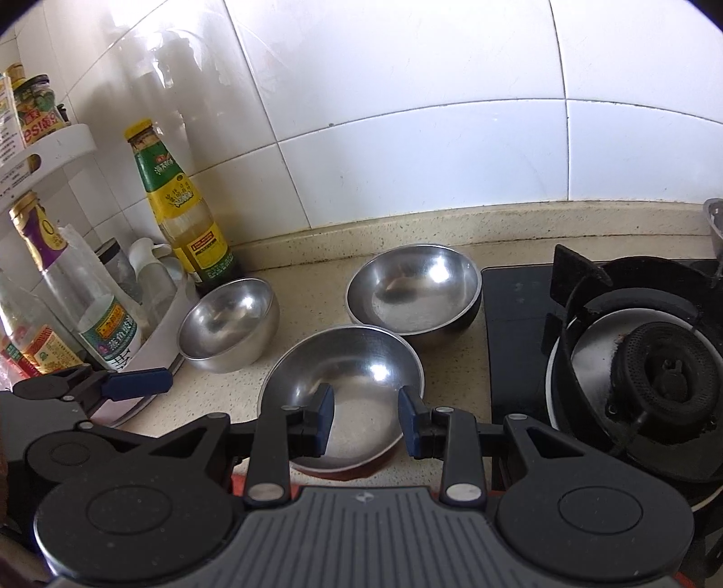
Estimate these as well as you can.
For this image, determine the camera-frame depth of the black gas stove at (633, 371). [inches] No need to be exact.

7 inches

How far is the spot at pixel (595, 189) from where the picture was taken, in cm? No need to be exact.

32 centimetres

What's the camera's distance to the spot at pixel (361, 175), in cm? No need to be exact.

37 centimetres

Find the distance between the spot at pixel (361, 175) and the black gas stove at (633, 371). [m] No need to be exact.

0.34 metres

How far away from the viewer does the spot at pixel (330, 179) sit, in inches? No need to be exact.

15 inches

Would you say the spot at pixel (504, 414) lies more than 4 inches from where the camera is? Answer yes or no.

Yes

